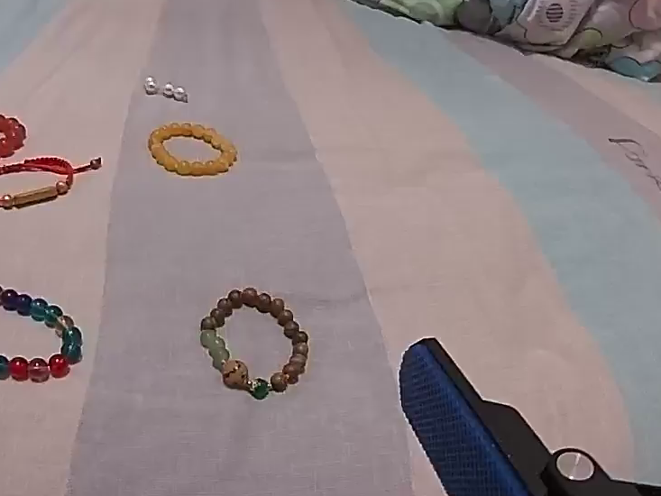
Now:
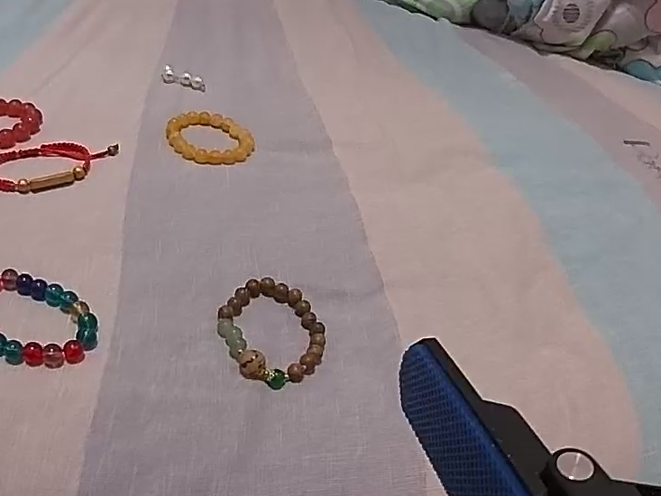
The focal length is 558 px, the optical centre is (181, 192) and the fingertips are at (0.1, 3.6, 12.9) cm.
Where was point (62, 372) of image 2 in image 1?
[48, 386]
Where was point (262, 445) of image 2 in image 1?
[250, 454]
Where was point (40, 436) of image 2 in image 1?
[29, 448]
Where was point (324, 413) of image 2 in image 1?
[310, 421]
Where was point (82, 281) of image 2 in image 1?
[67, 295]
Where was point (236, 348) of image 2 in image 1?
[219, 359]
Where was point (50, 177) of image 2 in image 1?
[33, 192]
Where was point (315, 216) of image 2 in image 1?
[300, 223]
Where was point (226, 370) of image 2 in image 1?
[211, 379]
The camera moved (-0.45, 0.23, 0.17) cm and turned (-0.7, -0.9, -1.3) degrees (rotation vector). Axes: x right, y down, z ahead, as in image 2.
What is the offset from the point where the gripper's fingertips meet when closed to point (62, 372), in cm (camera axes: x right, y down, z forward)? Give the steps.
In image 1: (48, 386)
Lens distortion: too large to triangulate
Depth by eye ≈ 24.1 cm
Right of the camera ≈ -5.4 cm
Down from the camera ≈ 8.2 cm
From the fingertips = (right, down, depth) - fingertips = (-5.4, 8.2, 24.1) - (0.1, 3.6, 12.9) = (-5.5, 4.6, 11.2) cm
Is that point where the fingertips would close? no
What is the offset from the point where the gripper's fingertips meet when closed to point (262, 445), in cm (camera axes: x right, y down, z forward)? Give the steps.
In image 1: (250, 454)
Lens distortion: too large to triangulate
Depth by eye ≈ 21.8 cm
Right of the camera ≈ 3.4 cm
Down from the camera ≈ 10.8 cm
From the fingertips = (right, down, depth) - fingertips = (3.4, 10.8, 21.8) - (0.1, 3.6, 12.9) = (3.3, 7.2, 8.9) cm
Is that point where the fingertips would close? no
